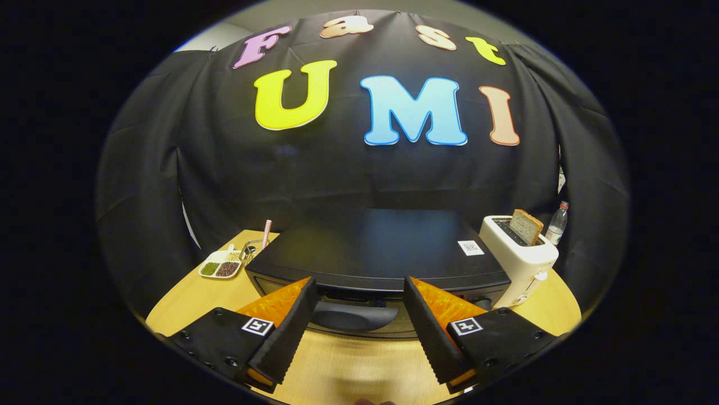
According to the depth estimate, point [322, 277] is 7 in from the camera.
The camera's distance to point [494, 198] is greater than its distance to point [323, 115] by 3 in.
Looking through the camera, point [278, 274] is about 7 in away.
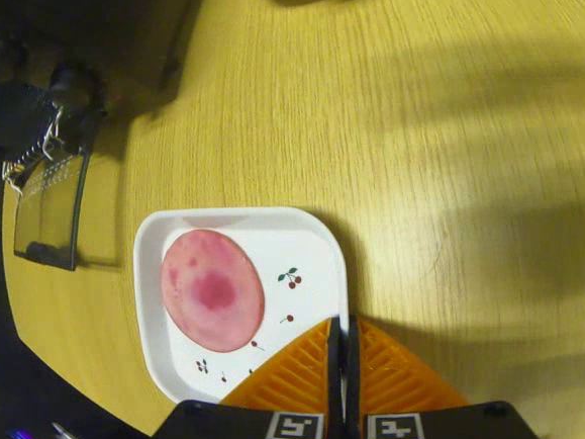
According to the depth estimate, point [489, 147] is 5 in from the camera.
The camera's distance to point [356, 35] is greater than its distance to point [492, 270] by 2 in.
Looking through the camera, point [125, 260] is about 10 in away.
